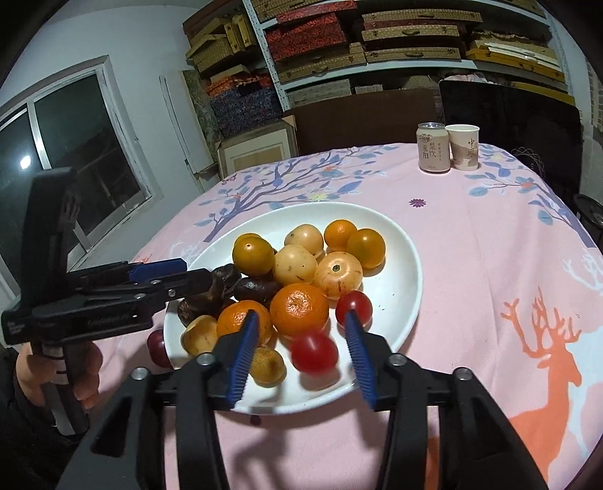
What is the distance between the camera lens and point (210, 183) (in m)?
1.580

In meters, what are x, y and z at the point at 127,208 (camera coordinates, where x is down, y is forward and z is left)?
(-0.299, 1.111, 1.086)

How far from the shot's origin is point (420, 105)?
35.84 inches

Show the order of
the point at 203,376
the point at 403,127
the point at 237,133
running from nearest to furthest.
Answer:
the point at 203,376
the point at 403,127
the point at 237,133

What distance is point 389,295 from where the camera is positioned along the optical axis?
0.188 meters

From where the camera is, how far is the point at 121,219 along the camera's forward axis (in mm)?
1076

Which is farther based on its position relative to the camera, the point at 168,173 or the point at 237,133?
the point at 237,133

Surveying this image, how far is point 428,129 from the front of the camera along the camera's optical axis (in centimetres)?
32.4

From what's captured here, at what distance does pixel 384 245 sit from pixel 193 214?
1.554 ft

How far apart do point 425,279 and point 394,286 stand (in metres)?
0.038

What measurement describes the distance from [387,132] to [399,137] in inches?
2.94

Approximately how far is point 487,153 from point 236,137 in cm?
149.3

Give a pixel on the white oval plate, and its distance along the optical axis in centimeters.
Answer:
(407, 263), 18.7 centimeters

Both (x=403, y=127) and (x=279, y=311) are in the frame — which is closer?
(x=279, y=311)

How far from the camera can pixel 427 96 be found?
0.863 meters

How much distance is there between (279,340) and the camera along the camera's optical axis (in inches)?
7.34

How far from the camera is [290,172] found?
1.834 ft

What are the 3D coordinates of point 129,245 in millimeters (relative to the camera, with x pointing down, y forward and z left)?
(-70, 1082, 1011)
